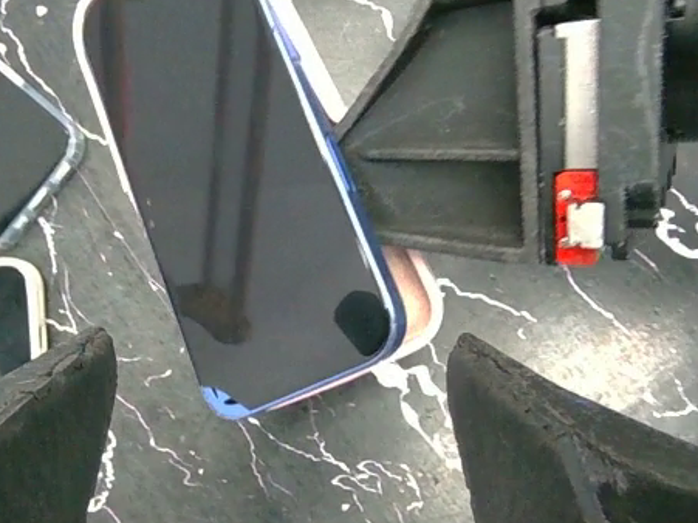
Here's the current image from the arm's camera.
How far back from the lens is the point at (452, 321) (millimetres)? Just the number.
296

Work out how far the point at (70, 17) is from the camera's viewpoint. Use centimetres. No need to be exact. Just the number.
31

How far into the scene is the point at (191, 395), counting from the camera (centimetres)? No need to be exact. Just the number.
30

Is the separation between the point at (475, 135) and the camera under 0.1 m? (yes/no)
No.

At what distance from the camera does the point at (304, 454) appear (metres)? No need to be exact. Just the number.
0.29

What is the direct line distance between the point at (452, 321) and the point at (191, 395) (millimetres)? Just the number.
121

